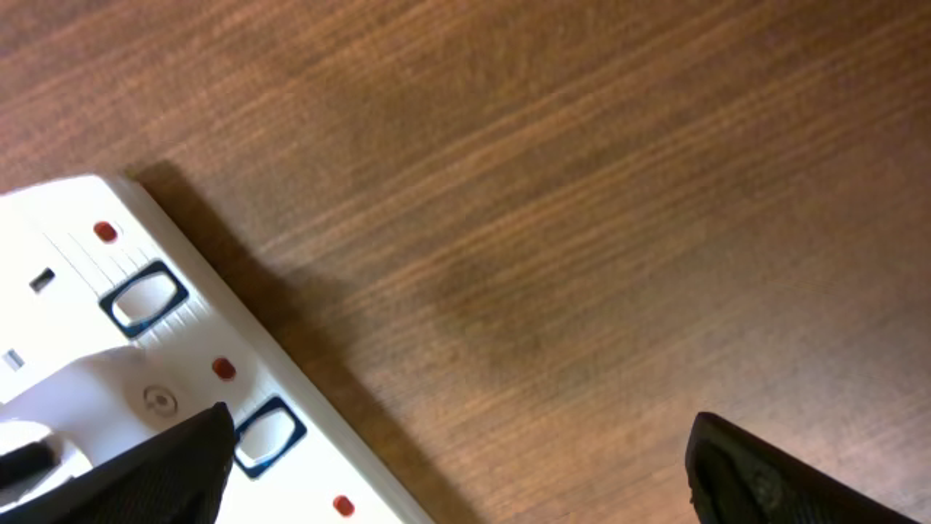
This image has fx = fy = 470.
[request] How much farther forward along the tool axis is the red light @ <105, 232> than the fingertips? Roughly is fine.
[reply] 2 inches.
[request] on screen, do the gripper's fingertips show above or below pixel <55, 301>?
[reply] Below.
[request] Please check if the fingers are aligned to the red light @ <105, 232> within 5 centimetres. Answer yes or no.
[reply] No.
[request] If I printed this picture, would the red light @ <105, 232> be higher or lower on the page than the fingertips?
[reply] Higher.
